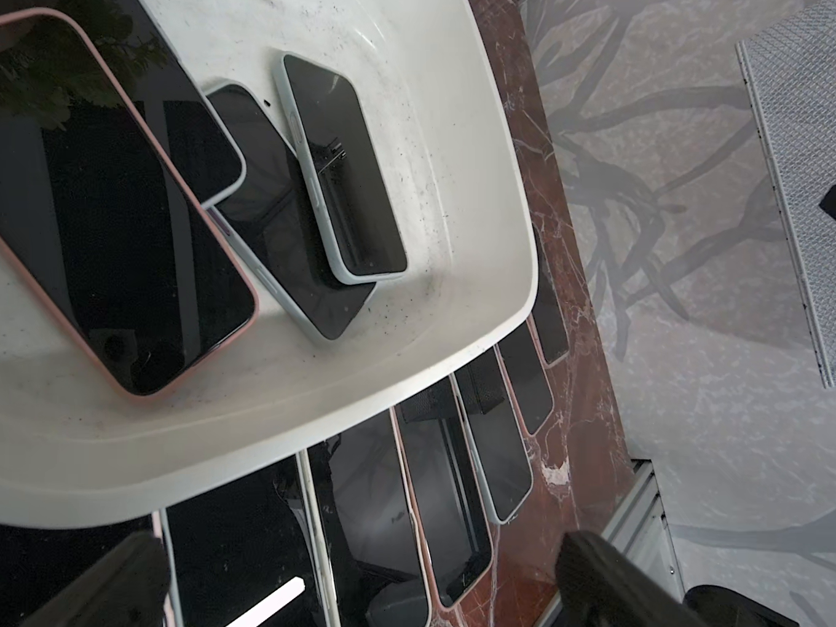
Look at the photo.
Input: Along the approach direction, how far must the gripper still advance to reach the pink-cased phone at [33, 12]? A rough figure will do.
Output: 14 cm
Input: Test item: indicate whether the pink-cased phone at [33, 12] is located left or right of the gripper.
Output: Left
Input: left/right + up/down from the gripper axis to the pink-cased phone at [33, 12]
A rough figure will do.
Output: 13 cm left, 12 cm up
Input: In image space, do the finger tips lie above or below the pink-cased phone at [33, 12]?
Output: Below
